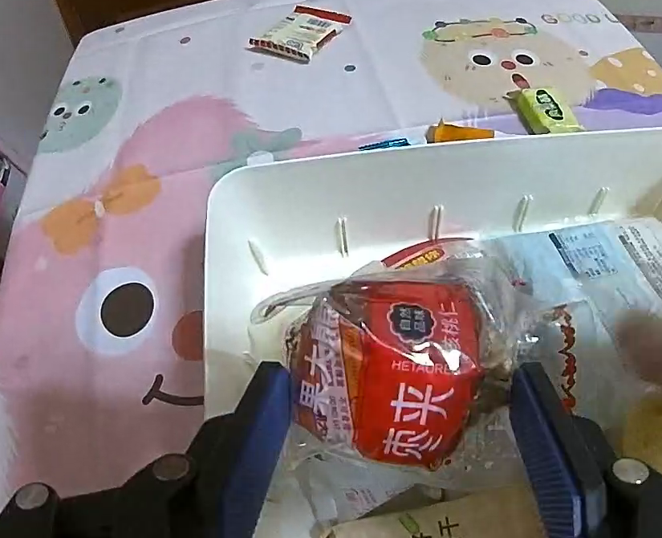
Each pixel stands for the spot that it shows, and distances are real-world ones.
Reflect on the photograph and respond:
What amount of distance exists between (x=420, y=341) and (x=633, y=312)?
7.41 inches

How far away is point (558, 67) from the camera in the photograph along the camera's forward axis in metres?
0.414

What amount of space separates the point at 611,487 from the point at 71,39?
1871mm

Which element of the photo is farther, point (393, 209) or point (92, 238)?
point (92, 238)

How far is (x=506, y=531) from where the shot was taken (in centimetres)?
21.1

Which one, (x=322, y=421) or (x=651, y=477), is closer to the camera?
(x=651, y=477)

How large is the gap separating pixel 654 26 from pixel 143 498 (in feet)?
4.873

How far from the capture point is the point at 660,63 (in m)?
1.130

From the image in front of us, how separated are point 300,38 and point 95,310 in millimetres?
323

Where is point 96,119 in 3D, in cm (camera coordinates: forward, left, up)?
(42.4, 23.1, 14.0)

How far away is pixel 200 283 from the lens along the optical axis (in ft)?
1.053

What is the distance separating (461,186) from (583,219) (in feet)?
0.345

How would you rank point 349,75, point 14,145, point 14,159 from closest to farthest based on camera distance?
point 349,75 < point 14,159 < point 14,145

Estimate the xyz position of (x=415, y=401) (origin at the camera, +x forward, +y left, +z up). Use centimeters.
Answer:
(10.4, -1.8, -2.9)

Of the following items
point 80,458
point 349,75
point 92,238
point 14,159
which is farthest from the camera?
point 14,159

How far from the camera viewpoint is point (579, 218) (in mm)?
309

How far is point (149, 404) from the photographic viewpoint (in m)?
0.281

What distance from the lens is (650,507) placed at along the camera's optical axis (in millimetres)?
59

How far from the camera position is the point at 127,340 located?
30.3 cm

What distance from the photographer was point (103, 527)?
6.7cm

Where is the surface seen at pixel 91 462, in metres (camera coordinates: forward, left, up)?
(0.263, 0.151, -0.119)

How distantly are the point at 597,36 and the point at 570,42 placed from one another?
0.150ft

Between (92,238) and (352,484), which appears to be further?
(92,238)
